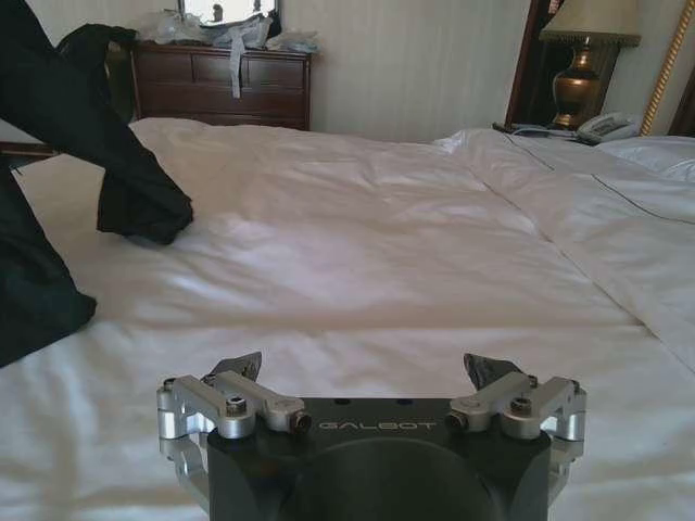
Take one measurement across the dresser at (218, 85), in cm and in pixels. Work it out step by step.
Physical size: about 115.6 cm
Edge pixels: (134, 79), (309, 92)
Size in pixels = sqrt((309 - 134)^2 + (92 - 79)^2) = 175 px
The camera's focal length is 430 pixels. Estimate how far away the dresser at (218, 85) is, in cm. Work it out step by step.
Depth = focal length * physical size / size in pixels = 430 * 115.6 / 175 = 284.0 cm
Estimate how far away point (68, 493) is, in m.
0.274
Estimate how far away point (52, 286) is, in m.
0.384
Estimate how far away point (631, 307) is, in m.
0.505
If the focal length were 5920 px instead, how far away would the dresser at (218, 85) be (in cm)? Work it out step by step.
Depth = focal length * physical size / size in pixels = 5920 * 115.6 / 175 = 3910.6 cm
